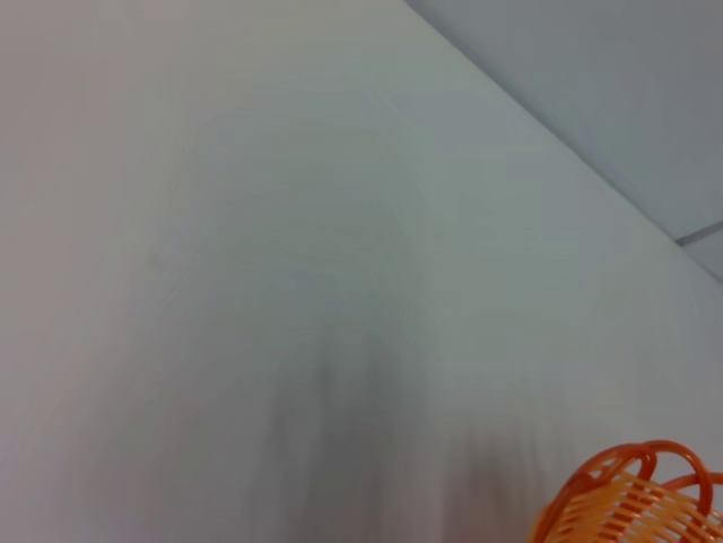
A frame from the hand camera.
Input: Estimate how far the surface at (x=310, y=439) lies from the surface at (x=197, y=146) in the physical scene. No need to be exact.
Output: 4 in
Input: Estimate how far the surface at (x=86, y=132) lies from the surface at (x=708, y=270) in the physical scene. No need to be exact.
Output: 21 in
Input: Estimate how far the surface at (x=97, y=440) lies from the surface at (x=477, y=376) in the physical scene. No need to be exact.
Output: 7 in
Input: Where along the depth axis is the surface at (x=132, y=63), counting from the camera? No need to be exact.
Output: 9 in
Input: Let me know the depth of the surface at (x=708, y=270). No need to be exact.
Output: 23 in
